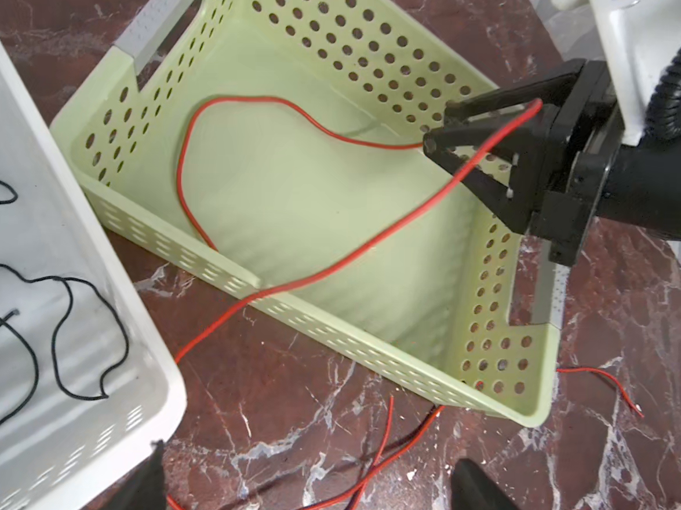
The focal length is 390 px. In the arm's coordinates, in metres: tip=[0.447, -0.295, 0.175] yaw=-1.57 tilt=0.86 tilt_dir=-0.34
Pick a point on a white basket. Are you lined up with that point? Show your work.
White basket: pixel (31, 134)
Going straight down, the gripper lands at: (209, 436)
Offset right in the picture ≈ -0.095 m
Offset up in the picture ≈ 0.118 m
Picture right, in the arm's axes = (cos(yaw), sin(yaw)) = (cos(-1.57), sin(-1.57)) = (0.001, -1.000)
Picture up, in the arm's axes = (-sin(yaw), cos(yaw)) = (1.000, 0.001)
Move = offset right × picture right + offset up × picture up = -0.095 × (0.001, -1.000) + 0.118 × (1.000, 0.001) = (0.118, 0.095) m
Goal = tip + move = (0.447, -0.295) + (0.118, 0.095) = (0.565, -0.200) m
Length of the move = √(0.118² + 0.095²) = 0.151 m
Lined up (within 0.02 m)? 0.151 ≥ 0.02, so no
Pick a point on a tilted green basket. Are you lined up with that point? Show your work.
Tilted green basket: pixel (356, 53)
Going straight down, the gripper lands at: (209, 436)
Offset right in the picture ≈ 0.084 m
Offset up in the picture ≈ 0.256 m
Picture right, in the arm's axes = (cos(yaw), sin(yaw)) = (cos(-1.57), sin(-1.57)) = (0.001, -1.000)
Picture up, in the arm's axes = (-sin(yaw), cos(yaw)) = (1.000, 0.001)
Move = offset right × picture right + offset up × picture up = 0.084 × (0.001, -1.000) + 0.256 × (1.000, 0.001) = (0.256, -0.084) m
Goal = tip + move = (0.447, -0.295) + (0.256, -0.084) = (0.703, -0.379) m
Length of the move = √(0.256² + (-0.084)²) = 0.269 m
Lined up (within 0.02 m)? 0.269 ≥ 0.02, so no
